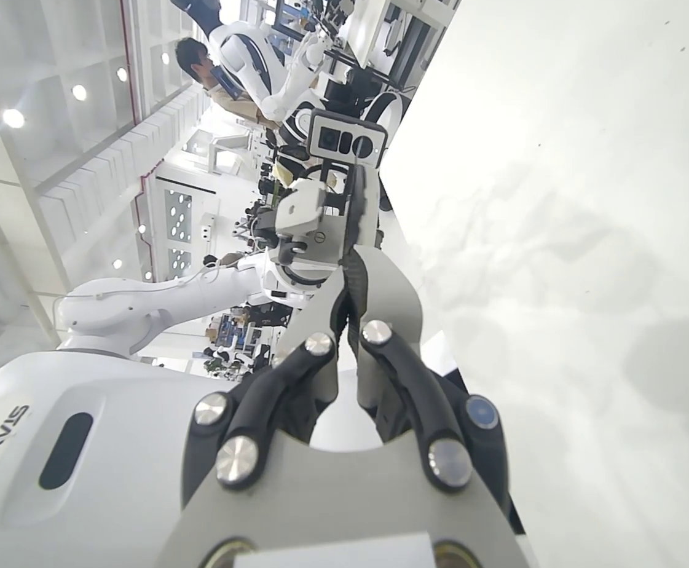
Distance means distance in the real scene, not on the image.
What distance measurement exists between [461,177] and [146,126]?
4771 millimetres

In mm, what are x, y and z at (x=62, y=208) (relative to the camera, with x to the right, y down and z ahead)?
(-2693, -749, 2839)

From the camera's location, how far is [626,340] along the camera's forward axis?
159 millimetres

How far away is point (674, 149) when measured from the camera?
0.464ft

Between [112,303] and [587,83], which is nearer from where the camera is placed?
[587,83]

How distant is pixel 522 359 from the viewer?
22.5 centimetres

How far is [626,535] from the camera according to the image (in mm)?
150

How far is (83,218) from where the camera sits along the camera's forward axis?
122.62 inches

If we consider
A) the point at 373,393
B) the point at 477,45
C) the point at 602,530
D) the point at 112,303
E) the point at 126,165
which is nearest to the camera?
the point at 373,393

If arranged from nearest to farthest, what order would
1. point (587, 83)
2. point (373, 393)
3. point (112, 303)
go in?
point (373, 393) → point (587, 83) → point (112, 303)

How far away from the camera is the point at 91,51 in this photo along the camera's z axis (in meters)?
2.999

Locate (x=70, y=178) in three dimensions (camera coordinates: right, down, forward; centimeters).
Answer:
(-272.1, -107.6, 293.0)

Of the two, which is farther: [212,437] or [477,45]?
[477,45]

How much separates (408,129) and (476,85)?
18.2 cm

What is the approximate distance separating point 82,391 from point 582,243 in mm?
526

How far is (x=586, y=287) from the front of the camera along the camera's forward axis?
0.183 meters

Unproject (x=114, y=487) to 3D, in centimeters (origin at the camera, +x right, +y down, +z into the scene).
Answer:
(-23.5, 20.9, 32.0)

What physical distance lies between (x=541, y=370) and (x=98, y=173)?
13.929 ft

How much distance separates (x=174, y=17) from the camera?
3.650m

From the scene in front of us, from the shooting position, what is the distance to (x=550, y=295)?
20.8cm

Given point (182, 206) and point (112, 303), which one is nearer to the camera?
point (112, 303)

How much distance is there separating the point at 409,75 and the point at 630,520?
6.738 feet

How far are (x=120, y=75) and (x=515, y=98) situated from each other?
493.3cm
